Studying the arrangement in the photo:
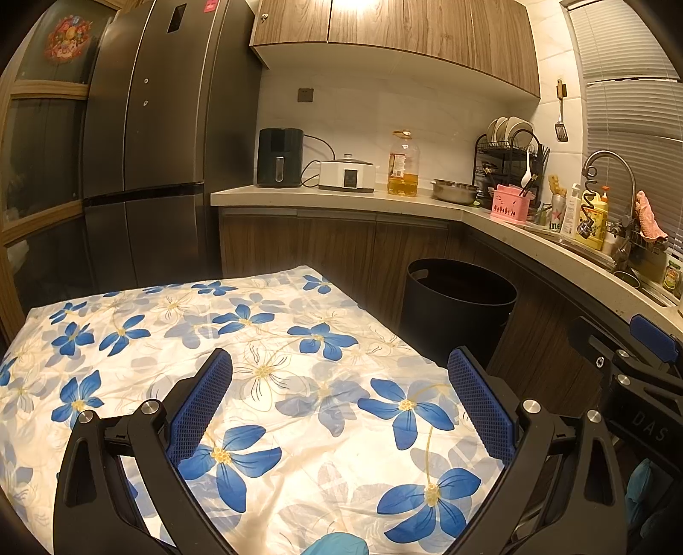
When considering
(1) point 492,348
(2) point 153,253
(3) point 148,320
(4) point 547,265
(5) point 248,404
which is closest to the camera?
(5) point 248,404

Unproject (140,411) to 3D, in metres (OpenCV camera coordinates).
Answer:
(-0.062, 0.041, 0.057)

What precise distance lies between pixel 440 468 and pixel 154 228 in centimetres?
107.3

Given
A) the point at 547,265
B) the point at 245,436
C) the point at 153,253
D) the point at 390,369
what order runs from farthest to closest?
the point at 153,253 > the point at 547,265 > the point at 390,369 > the point at 245,436

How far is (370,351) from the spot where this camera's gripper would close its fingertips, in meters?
0.246

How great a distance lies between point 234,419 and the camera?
0.227 m

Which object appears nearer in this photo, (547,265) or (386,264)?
(547,265)

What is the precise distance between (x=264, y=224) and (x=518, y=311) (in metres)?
0.901

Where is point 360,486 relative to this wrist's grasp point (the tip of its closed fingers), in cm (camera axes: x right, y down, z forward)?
(1.8, 14.7, 4.8)

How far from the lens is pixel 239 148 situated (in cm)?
110.1

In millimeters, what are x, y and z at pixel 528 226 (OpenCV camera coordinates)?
(753, -212, 844)

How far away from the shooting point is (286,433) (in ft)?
0.730

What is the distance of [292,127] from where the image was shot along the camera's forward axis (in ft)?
4.210

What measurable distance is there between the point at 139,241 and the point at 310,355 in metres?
0.934

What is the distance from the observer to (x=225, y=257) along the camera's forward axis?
1003mm

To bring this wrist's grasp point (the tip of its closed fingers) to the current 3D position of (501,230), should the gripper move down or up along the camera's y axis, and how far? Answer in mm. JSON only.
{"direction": "up", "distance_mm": 177}

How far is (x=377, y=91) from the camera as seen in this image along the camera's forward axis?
1.213 metres

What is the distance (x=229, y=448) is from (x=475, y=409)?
0.726ft

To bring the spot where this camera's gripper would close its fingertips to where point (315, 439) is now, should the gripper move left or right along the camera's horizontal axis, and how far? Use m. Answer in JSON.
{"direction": "left", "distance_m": 0.023}

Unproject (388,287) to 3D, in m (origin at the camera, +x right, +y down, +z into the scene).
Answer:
(0.198, 0.035, 1.062)

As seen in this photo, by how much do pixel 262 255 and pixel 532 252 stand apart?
91.1cm

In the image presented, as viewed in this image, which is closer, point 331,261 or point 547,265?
point 547,265

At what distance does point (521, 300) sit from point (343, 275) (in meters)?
0.655

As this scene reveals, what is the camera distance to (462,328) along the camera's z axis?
14.92 inches

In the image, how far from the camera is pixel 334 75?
117.0cm

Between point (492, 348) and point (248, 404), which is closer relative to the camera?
point (248, 404)

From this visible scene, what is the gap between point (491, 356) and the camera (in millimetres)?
435
